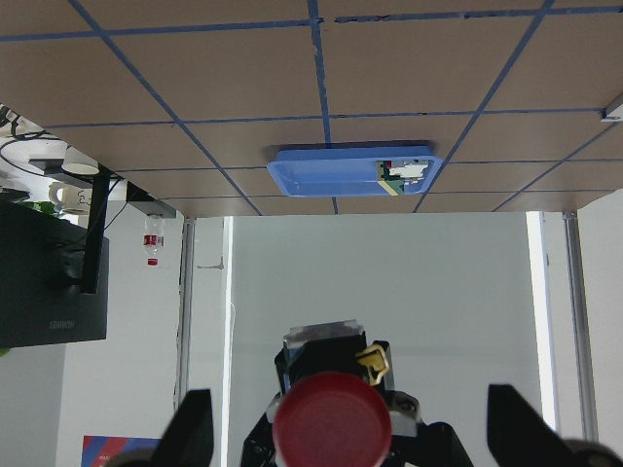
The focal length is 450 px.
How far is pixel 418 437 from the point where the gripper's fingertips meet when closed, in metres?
0.07

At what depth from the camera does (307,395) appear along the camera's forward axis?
152 millimetres

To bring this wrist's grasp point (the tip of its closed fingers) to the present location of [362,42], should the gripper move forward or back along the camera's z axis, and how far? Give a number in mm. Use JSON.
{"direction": "forward", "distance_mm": 364}

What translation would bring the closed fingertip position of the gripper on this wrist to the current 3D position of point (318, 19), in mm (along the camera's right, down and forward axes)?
(-6, -286, 324)

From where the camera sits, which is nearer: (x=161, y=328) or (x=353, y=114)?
(x=353, y=114)

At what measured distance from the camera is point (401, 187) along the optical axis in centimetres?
99.1

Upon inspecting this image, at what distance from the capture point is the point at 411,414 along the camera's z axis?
0.22 metres

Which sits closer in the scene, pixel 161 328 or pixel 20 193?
pixel 20 193

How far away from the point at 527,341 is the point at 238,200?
75.33 inches

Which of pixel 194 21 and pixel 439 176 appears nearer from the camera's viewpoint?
pixel 194 21

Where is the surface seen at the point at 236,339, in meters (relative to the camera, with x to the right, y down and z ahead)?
(-0.438, 0.597, 2.559)

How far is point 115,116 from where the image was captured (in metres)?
0.72

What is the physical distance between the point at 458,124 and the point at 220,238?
2.06 metres

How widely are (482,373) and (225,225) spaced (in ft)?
5.39

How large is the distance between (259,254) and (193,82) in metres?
2.04

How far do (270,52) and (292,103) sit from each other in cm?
13.7

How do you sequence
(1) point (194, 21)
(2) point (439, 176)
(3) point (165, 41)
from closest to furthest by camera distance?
(1) point (194, 21) → (3) point (165, 41) → (2) point (439, 176)

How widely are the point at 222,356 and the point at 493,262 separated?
159.3 centimetres

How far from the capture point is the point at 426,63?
56.9 centimetres

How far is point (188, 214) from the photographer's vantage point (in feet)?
4.67

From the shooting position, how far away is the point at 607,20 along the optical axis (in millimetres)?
483

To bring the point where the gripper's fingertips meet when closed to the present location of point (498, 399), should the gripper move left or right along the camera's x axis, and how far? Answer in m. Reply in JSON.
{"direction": "right", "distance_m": 0.044}

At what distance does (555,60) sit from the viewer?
0.56 m

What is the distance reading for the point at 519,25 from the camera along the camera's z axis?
1.620 feet

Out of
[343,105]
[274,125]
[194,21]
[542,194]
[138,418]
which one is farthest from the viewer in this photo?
[138,418]

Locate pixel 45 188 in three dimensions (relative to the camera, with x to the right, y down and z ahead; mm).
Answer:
(-828, -140, 1395)

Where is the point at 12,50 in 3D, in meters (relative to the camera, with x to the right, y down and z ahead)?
(-0.359, -0.219, 0.536)
